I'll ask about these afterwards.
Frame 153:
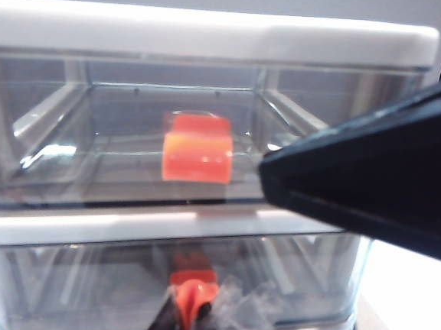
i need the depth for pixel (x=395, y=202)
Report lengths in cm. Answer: 6.8 centimeters, roughly.
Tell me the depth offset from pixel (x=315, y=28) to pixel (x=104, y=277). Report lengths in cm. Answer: Around 2.7 centimeters deeper.
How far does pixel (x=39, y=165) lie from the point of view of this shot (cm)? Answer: Maybe 10.4 centimeters.
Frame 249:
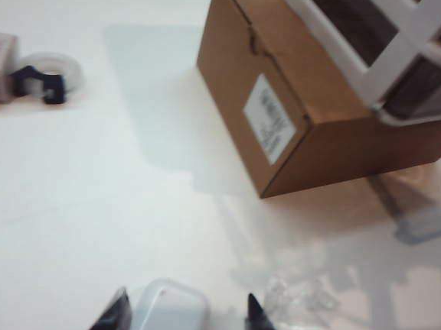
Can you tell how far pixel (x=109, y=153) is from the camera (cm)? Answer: 27.5 centimeters or so.
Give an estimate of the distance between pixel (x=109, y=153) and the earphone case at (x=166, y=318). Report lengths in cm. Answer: About 13.7 centimeters, straight-line.
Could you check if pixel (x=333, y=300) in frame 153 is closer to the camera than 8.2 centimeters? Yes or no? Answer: No.
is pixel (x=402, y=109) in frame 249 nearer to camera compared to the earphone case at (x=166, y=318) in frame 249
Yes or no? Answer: No.
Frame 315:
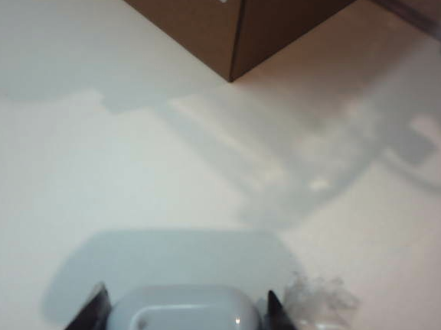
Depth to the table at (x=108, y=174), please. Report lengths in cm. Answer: The camera is 13.2 centimeters from the table at (x=108, y=174).
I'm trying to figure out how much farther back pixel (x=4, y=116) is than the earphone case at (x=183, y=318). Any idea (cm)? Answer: It's 5.1 centimeters deeper.
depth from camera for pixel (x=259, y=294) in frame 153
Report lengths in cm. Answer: About 13.0 centimeters.
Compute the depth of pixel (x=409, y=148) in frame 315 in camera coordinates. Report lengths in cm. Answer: Maybe 15.7 centimeters.
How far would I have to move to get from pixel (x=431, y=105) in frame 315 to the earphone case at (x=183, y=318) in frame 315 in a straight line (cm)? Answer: Best guess: 15.8 centimeters.
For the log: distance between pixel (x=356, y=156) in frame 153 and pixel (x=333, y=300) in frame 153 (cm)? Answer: It comes to 8.5 centimeters.
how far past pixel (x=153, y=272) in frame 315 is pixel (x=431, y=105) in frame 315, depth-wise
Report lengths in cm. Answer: Just about 5.8 centimeters.
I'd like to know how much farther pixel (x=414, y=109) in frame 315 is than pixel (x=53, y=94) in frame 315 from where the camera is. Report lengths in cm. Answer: I'd say 2.2 centimeters.
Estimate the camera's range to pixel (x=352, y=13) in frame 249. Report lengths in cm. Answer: Estimated at 26.1 centimeters.
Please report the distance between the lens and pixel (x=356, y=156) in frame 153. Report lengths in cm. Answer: I'd estimate 7.0 centimeters.
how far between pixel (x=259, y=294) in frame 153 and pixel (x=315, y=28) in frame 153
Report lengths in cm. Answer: roughly 9.4 centimeters
